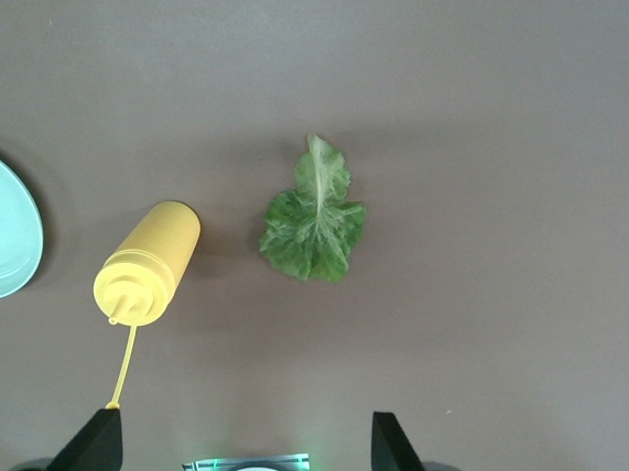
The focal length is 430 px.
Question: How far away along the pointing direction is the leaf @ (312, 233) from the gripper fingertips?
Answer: 0.331 meters

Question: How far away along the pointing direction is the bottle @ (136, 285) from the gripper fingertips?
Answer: 0.179 meters

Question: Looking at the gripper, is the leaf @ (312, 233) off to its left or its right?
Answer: right

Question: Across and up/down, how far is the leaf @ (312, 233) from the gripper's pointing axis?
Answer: right 0.052 meters, up 0.059 meters

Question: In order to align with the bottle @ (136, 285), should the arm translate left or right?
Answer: left

